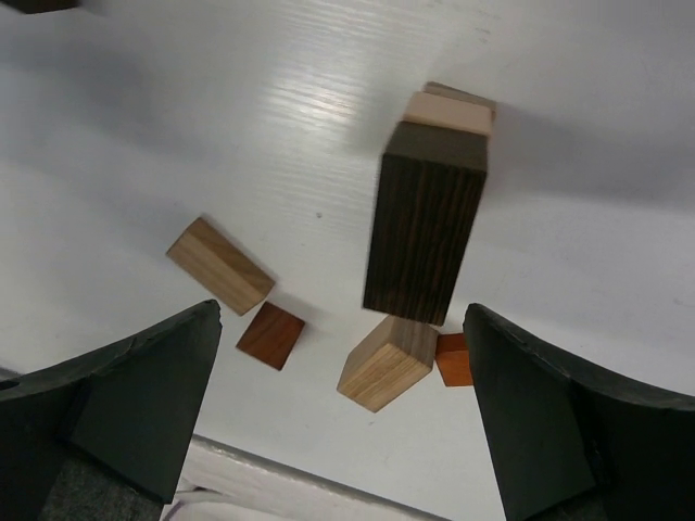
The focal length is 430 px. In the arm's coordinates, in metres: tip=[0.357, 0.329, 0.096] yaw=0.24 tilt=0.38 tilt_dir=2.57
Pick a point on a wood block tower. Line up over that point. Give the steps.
Wood block tower: at (425, 234)
Going straight down, the gripper lands at: (389, 207)
Offset right in the image ≈ 0.027 m
Offset up in the image ≈ 0.033 m, ignoring height (the point only appears below the landing spot because of the viewpoint)
Image right, in the arm's axes = (cos(yaw), sin(yaw)) = (cos(0.24), sin(0.24)) = (0.971, 0.238)
Image up, in the arm's axes = (-sin(yaw), cos(yaw)) = (-0.238, 0.971)
Move = offset right * image right + offset up * image up = 0.027 * (0.971, 0.238) + 0.033 * (-0.238, 0.971) = (0.018, 0.038) m
New position = tip + move = (0.357, 0.329) + (0.018, 0.038) = (0.375, 0.367) m
Length of the move = sqrt(0.018^2 + 0.038^2) = 0.042 m
Lined up before moving (within 0.02 m)? 0.042 >= 0.02, so no
